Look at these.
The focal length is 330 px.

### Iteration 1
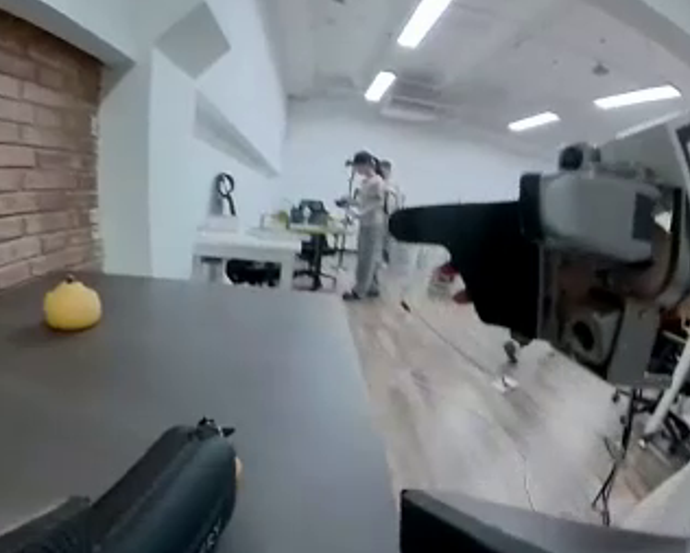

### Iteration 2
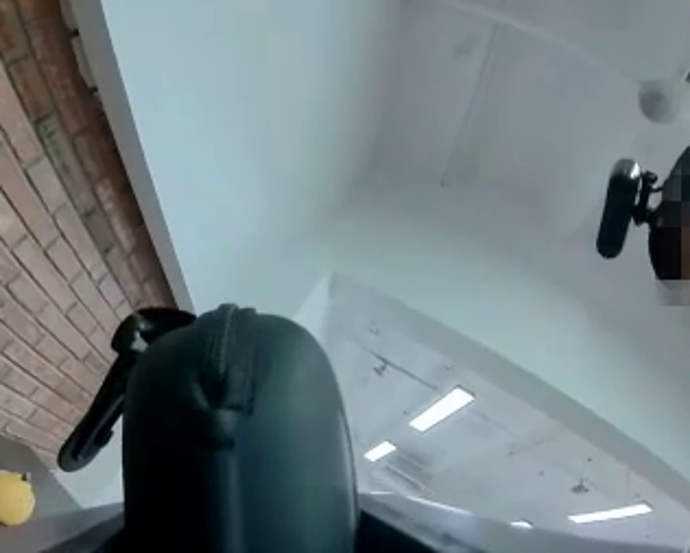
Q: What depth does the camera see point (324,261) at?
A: about 156 centimeters
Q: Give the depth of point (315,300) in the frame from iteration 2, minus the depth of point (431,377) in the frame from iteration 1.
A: -60 centimeters
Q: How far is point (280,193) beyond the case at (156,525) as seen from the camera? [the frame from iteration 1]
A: about 579 centimeters
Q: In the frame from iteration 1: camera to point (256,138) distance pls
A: about 311 centimeters
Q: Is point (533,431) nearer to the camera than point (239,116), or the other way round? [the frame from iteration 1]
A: point (533,431)
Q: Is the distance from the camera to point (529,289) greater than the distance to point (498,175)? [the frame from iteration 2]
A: no
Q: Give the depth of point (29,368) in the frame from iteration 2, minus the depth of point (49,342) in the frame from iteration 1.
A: 20 centimeters
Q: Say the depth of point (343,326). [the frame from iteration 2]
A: about 367 centimeters
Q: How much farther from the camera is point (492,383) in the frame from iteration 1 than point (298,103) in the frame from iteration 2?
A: 110 centimeters
